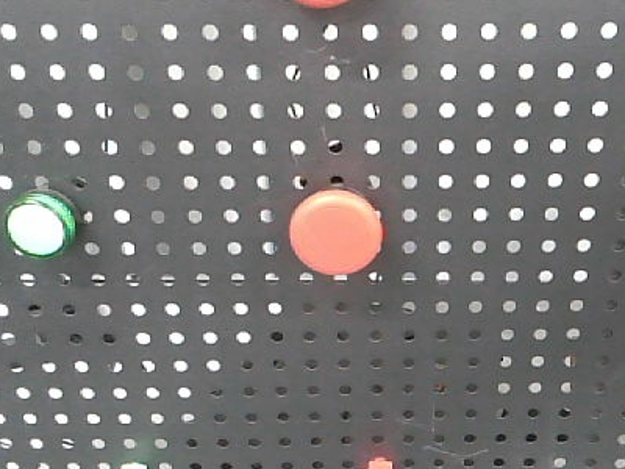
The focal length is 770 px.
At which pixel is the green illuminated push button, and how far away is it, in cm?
(39, 225), 32.8 cm
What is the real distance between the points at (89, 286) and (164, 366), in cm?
5.2
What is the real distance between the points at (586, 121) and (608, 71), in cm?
2.2
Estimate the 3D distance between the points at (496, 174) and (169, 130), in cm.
13.9
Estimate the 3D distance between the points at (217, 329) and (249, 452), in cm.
7.5
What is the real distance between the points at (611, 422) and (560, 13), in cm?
20.5
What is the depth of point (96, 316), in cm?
36.3
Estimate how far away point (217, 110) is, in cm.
31.8
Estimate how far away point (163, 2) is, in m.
0.302
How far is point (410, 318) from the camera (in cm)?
36.5
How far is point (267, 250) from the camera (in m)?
0.347
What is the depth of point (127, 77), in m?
0.314
